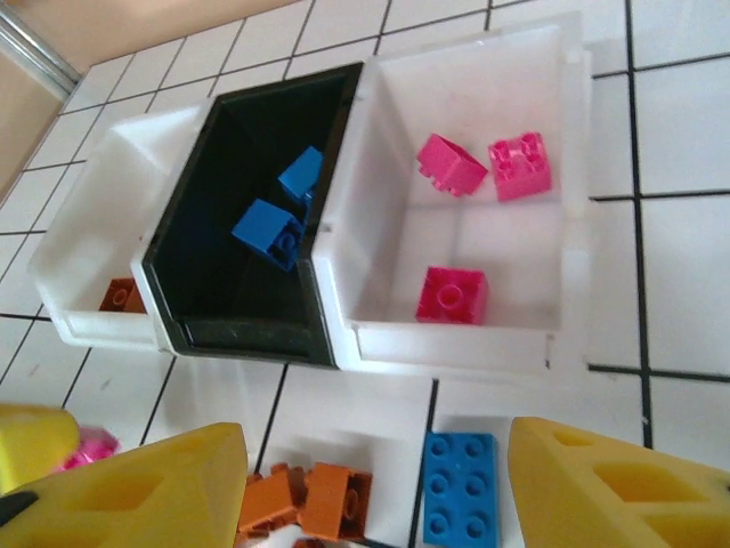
(1) Guess how far the orange brick at pixel (333, 514) is from the lens.
Solution: approx. 20.6 cm
(2) How far should the end effector advance along its axis to be level with the small blue plastic brick at pixel (460, 461)?
Solution: approx. 7.9 cm
(3) Need the left-right offset of the pink brick at pixel (454, 293) wrt the fingertips.
Solution: 4.5 cm to the right
(4) Which direction and how far sideways to align the fingertips with the orange brick at pixel (333, 514)?
Solution: 1.7 cm to the left
(5) Along the gripper's pointing direction, would the pink brick at pixel (454, 293) lie beyond a 30 cm advance? Yes or no?
Solution: no
